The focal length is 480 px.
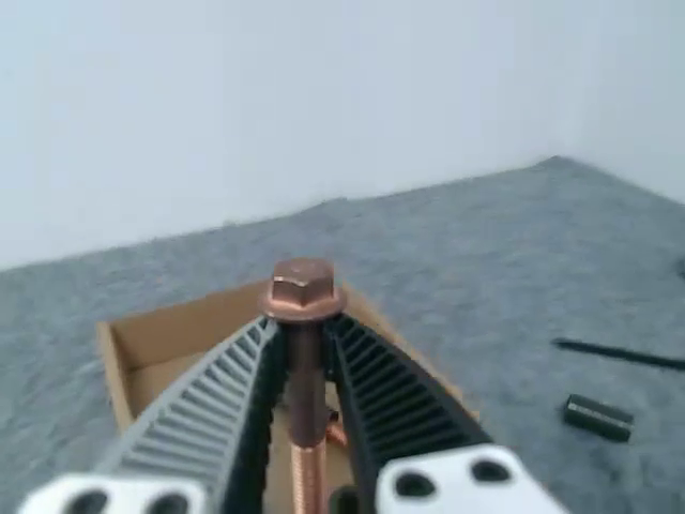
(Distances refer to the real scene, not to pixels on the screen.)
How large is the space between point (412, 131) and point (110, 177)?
1.028 ft

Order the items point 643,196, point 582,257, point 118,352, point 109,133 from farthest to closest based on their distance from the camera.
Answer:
point 643,196 > point 582,257 > point 109,133 > point 118,352

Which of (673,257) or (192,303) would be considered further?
(673,257)

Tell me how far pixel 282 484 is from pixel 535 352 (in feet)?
0.672

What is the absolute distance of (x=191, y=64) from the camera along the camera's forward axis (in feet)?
1.278

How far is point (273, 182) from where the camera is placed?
0.480 metres

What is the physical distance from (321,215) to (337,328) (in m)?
0.392

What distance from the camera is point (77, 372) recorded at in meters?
0.295

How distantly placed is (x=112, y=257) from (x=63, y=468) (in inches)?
7.82

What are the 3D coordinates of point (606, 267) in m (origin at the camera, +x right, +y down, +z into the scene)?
(0.250, 0.009, 0.456)

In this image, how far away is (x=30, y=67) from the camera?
33.7cm

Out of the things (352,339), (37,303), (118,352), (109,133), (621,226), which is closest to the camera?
(352,339)

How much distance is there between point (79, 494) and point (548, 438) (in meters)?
0.278

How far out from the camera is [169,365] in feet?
0.994

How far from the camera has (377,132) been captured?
51.7 centimetres

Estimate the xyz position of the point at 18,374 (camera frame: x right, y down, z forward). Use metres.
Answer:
(-0.193, 0.070, 0.290)

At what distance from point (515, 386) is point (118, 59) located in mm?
367

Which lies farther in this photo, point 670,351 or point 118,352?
point 670,351

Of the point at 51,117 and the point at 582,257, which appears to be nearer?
the point at 51,117

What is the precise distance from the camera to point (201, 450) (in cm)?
7.9

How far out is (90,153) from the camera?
38.4 centimetres

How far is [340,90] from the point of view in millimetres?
471

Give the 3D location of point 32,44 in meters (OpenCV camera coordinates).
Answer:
(-0.211, -0.146, 0.330)
